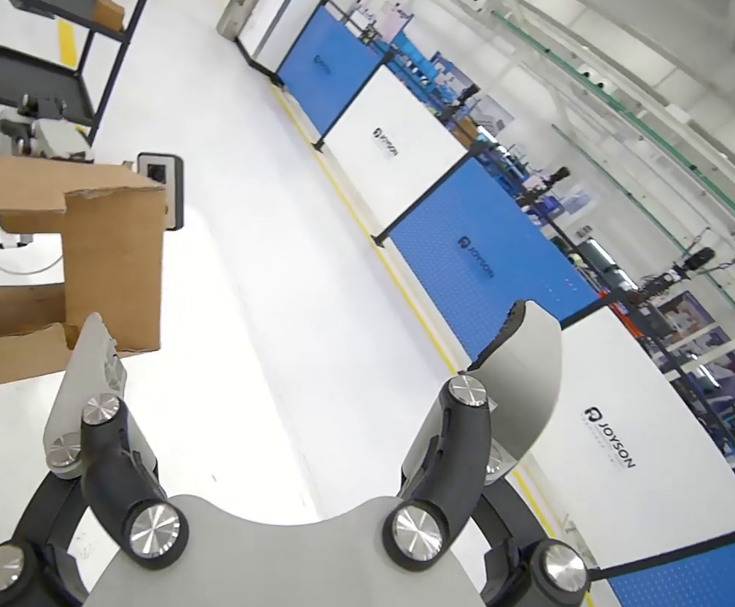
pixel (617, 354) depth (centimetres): 240
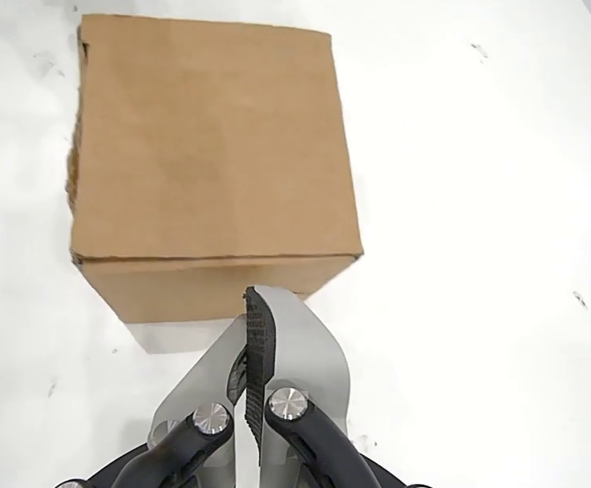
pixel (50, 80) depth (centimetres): 20
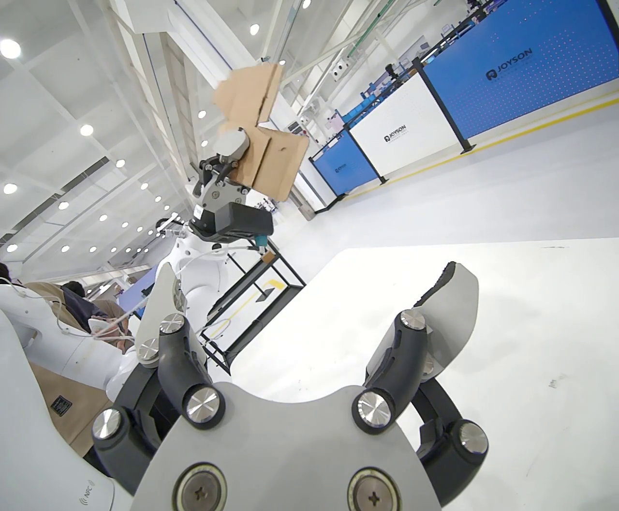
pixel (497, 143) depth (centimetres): 213
